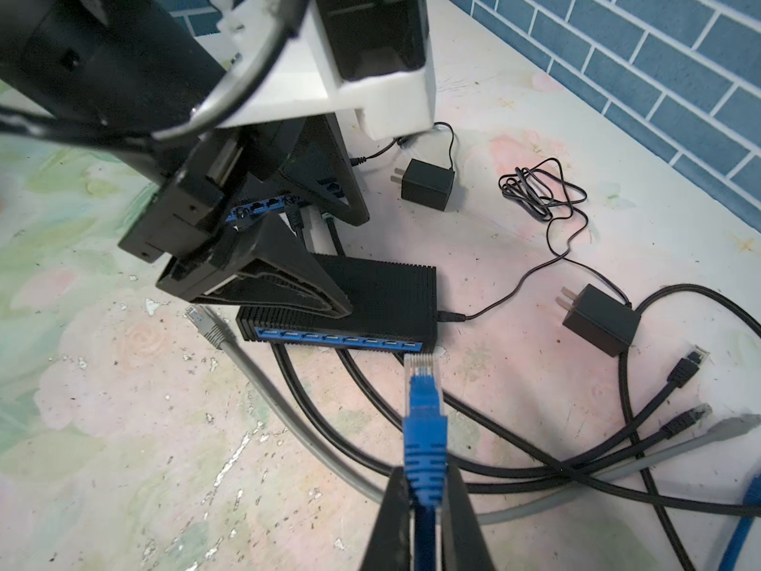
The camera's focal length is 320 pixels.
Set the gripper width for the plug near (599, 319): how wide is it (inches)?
1.5 in

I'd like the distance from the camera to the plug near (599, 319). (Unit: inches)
10.4 in

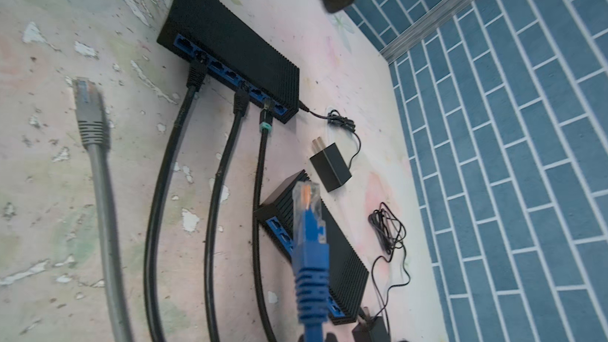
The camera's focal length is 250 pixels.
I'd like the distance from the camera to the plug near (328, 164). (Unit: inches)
12.2 in

